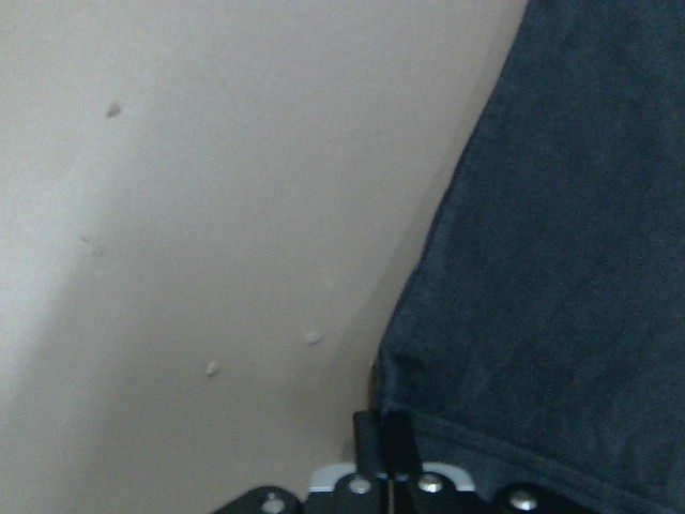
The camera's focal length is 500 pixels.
The range from the camera to the spot at pixel [262, 45] is 0.212 meters.
From where the picture was taken, the spot at pixel [217, 69] is about 0.208 meters away.
The range from the camera to the spot at pixel [295, 178] is 0.208 meters.
